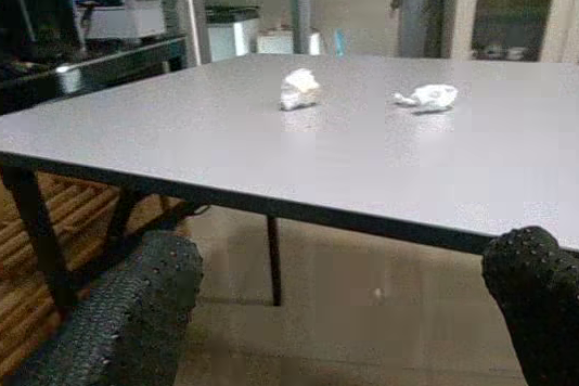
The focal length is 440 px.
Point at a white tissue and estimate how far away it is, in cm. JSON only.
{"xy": [299, 86], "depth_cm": 52.8}
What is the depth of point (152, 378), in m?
0.07
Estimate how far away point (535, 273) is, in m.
0.08
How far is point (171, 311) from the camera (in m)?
0.08
